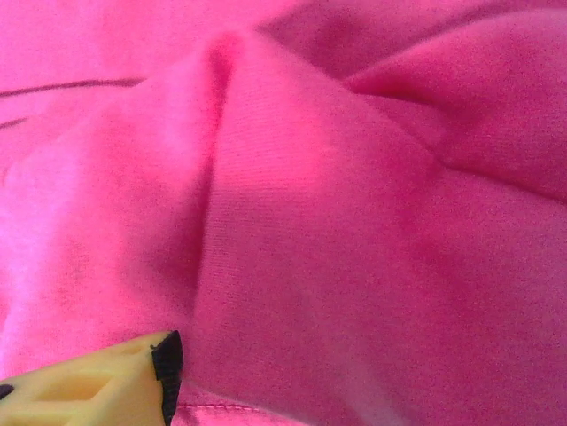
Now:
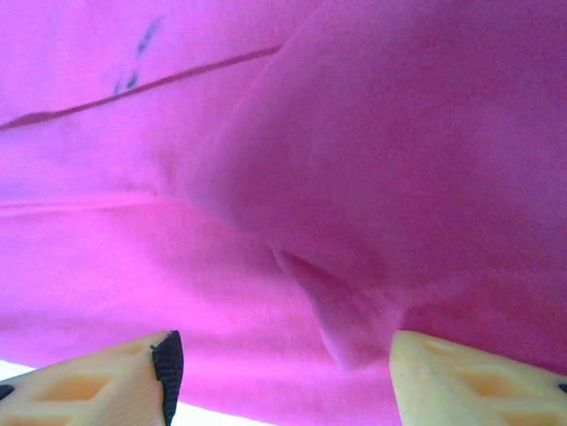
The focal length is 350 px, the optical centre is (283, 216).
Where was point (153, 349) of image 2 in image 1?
on the gripper
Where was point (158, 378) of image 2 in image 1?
on the gripper
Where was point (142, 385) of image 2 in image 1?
on the gripper
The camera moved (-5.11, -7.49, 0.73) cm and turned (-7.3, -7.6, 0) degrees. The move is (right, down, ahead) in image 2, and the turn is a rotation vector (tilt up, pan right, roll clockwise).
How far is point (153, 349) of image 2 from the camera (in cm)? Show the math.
Same point in image 1: it moves with the camera, so can't triangulate
Depth: about 7.9 cm
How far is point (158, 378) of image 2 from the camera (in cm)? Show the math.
Same point in image 1: it moves with the camera, so can't triangulate
Depth: about 7.9 cm
